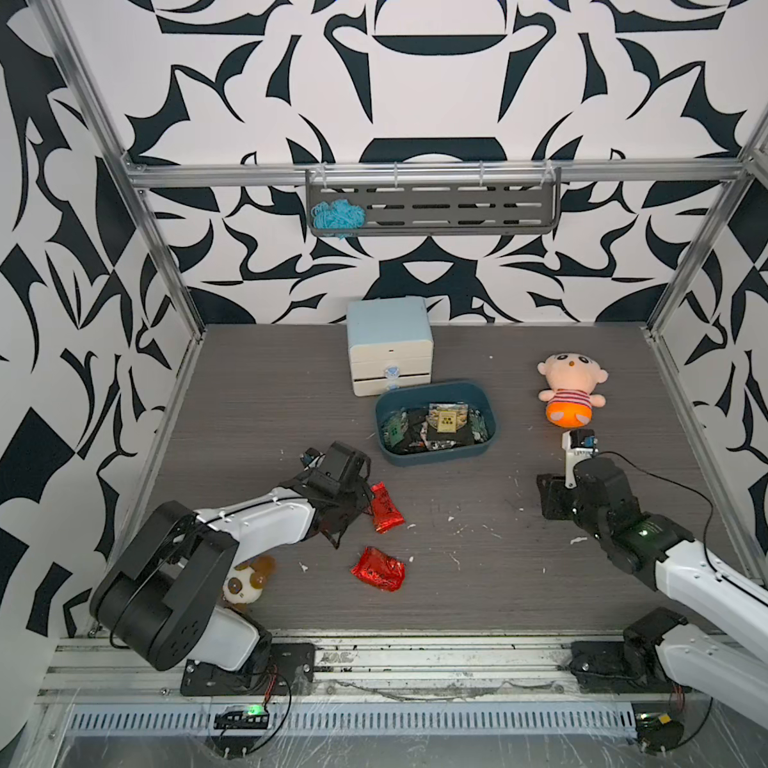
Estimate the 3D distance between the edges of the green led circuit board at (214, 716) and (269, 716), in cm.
8.3
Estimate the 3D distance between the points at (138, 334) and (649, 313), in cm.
121.2
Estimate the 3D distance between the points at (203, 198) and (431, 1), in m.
0.557
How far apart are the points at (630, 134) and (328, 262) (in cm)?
65.9
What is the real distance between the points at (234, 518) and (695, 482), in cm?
89.3
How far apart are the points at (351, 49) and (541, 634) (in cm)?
101.0
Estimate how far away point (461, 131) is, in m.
0.898
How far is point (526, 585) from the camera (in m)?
0.839
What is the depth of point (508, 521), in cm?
91.2
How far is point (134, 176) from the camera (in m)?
0.935
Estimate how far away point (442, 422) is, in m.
0.972
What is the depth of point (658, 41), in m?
0.783
